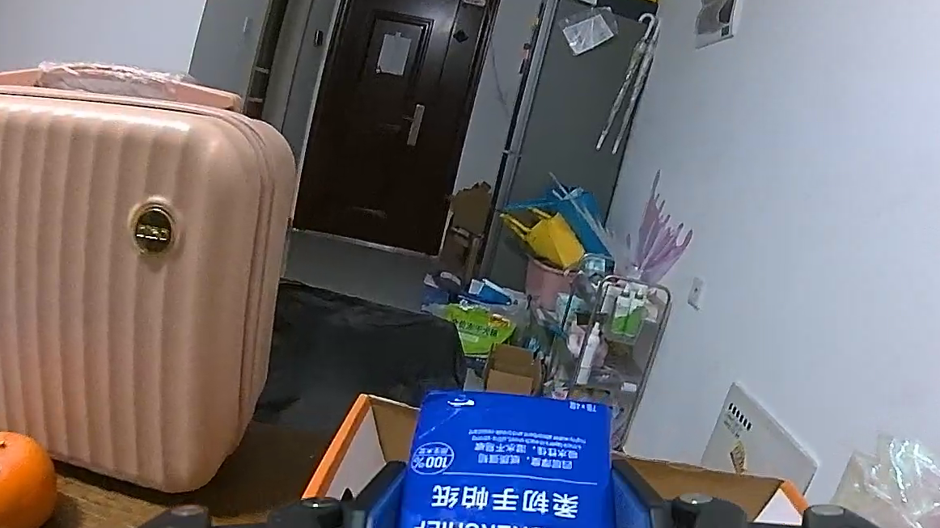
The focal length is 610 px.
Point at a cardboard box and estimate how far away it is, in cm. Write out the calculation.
Pixel: (510, 367)
Edges: (486, 366), (540, 373)
Size in pixels = √((540 - 486)² + (373 - 366)²) = 54 px
True size ≈ 19.6 cm
Depth = focal length × true size / size in pixels = 610 × 19.6 / 54 = 221.4 cm
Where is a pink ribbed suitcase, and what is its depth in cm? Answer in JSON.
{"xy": [83, 258], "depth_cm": 26.8}
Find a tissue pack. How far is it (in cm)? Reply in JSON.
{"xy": [505, 521], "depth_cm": 12.9}
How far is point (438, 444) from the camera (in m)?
0.144
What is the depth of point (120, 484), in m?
0.328
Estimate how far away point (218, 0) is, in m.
2.111
